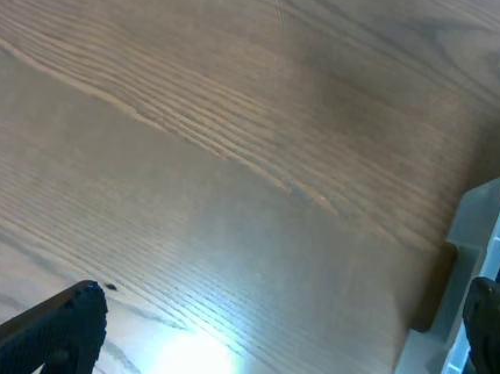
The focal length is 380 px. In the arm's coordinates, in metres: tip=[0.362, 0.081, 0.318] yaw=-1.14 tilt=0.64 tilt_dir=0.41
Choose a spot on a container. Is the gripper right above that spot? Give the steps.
Container: at (487, 235)
Spot straight below the gripper: (270, 251)
Offset right in the picture ≈ 0.178 m
Offset up in the picture ≈ 0.017 m
Picture right, in the arm's axes = (cos(yaw), sin(yaw)) = (cos(-1.14), sin(-1.14)) = (0.418, -0.909)
Picture up, in the arm's axes = (-sin(yaw), cos(yaw)) = (0.909, 0.418)
Move = offset right × picture right + offset up × picture up = 0.178 × (0.418, -0.909) + 0.017 × (0.909, 0.418) = (0.090, -0.155) m
Goal = tip + move = (0.362, 0.081) + (0.090, -0.155) = (0.452, -0.074) m
Length of the move = √(0.090² + (-0.155)²) = 0.179 m
Lined up (within 0.02 m)? 0.179 ≥ 0.02, so no
